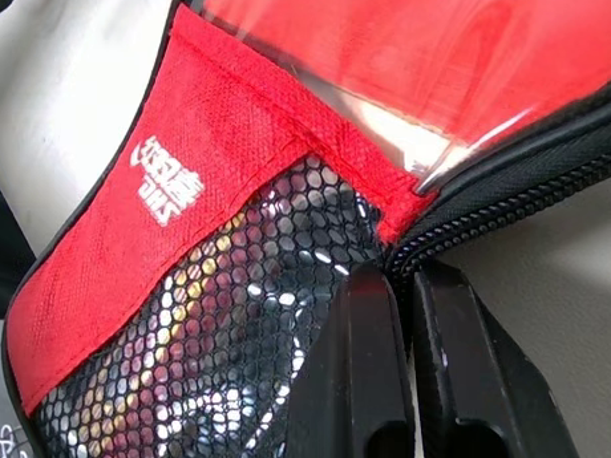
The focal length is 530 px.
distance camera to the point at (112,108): 23 centimetres
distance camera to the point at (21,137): 28 centimetres
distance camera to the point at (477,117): 10 centimetres
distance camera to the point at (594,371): 9 centimetres
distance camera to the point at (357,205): 10 centimetres
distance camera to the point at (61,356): 15 centimetres
